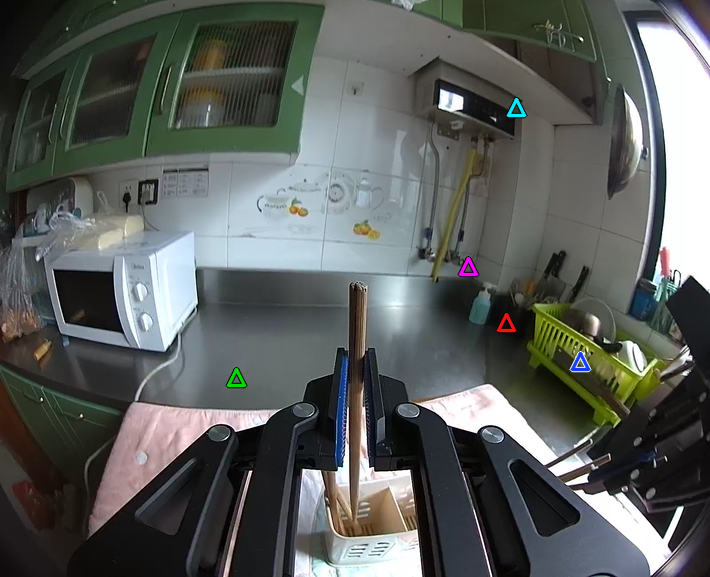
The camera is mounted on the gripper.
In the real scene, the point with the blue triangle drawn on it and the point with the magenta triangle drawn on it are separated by 64.7 centimetres, point to point.
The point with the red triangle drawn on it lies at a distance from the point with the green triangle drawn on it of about 93.0 centimetres.
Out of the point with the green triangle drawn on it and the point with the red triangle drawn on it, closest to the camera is the point with the green triangle drawn on it.
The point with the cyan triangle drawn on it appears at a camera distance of 75.4 centimetres.
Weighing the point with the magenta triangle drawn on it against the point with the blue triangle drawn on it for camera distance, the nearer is the point with the blue triangle drawn on it.
